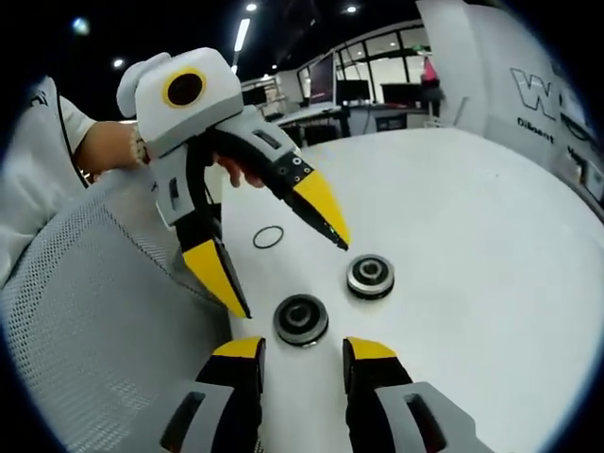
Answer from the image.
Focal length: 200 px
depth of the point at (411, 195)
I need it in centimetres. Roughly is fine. 27 cm
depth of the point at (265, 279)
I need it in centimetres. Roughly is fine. 20 cm
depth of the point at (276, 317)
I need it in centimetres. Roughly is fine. 14 cm
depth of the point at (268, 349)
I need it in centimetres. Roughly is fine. 14 cm
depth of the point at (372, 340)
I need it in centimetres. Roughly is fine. 13 cm
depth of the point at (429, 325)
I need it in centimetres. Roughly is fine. 13 cm
